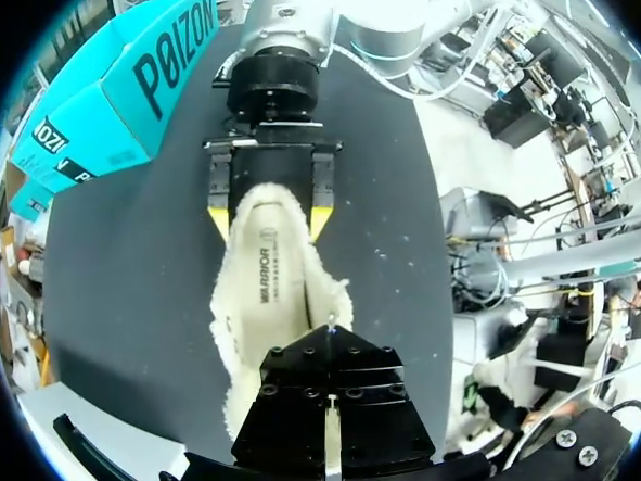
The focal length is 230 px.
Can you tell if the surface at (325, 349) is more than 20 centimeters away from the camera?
no
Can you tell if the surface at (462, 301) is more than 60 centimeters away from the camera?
yes
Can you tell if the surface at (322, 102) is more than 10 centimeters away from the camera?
yes
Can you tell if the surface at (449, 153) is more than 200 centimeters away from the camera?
no
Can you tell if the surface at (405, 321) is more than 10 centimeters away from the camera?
yes
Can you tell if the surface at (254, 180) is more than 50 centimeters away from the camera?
no
